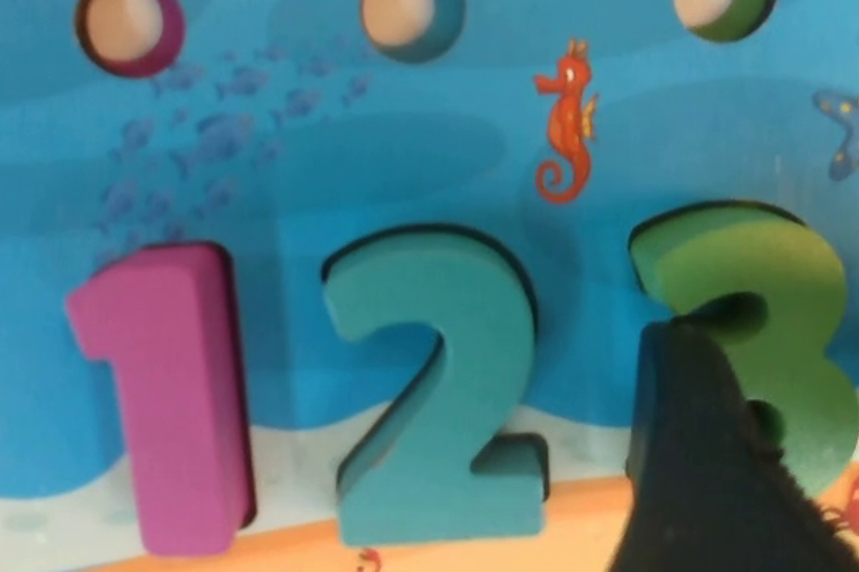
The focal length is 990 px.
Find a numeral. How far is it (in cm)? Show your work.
Pixel: (421, 481)
Opposite edges: (425, 228), (445, 540)
Size in pixels = sqrt((445 - 425)**2 + (540 - 228)**2) = 313 px
Physical size ~ 4.0 cm
Depth = focal length * physical size / size in pixels = 990 * 4.0 / 313 = 12.7 cm
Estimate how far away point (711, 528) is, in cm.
7.0
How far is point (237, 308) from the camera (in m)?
0.124
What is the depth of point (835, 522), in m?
0.135
